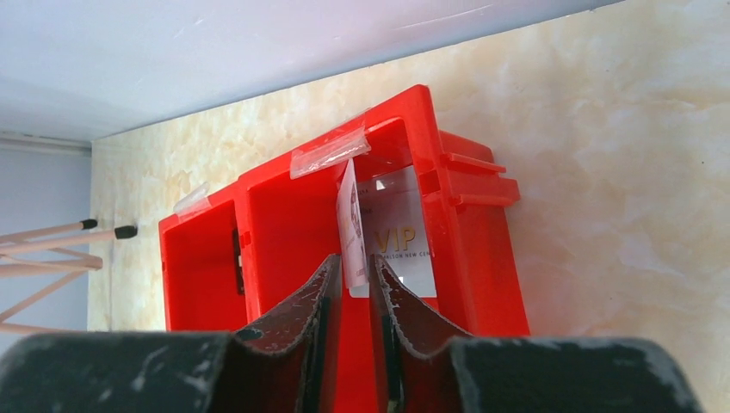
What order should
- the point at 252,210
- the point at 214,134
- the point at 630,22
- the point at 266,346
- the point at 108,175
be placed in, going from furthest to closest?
the point at 108,175
the point at 214,134
the point at 252,210
the point at 630,22
the point at 266,346

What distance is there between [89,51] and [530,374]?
14.31 inches

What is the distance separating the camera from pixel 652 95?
0.479ft

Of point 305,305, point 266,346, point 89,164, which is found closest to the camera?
point 266,346

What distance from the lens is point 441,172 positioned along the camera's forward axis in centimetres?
12.3

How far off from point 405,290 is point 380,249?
3.95 inches

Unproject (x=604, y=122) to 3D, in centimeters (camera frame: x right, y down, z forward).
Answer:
(10.2, -3.7, 15.7)

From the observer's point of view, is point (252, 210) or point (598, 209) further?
point (252, 210)

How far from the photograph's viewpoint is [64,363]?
31 millimetres

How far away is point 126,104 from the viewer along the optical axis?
431mm

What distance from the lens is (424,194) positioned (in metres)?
0.125

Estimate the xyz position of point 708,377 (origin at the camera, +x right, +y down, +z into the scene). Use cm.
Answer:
(12.5, 6.1, 13.4)

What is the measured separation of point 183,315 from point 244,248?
4.55 inches

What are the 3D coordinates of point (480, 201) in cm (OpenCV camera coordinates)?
(4.1, -0.3, 13.3)

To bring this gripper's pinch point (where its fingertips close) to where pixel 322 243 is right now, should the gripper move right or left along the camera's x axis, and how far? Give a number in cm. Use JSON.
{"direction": "left", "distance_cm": 2.2}

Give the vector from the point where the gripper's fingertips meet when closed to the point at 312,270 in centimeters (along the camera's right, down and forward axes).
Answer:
(-2.6, 1.5, 6.5)

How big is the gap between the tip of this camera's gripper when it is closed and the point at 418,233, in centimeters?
5.1

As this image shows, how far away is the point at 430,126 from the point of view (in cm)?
12.5

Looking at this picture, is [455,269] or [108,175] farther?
[108,175]

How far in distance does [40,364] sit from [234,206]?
20.3cm

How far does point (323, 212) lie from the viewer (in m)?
0.227

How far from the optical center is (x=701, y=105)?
0.137m

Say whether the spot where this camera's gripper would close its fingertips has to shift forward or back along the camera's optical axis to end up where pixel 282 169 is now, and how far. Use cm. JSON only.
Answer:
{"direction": "forward", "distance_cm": 2.5}

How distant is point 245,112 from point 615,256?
1.024ft

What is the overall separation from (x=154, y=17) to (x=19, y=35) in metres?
0.130

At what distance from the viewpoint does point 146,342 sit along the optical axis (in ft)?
0.107

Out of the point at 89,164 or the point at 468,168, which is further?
the point at 89,164
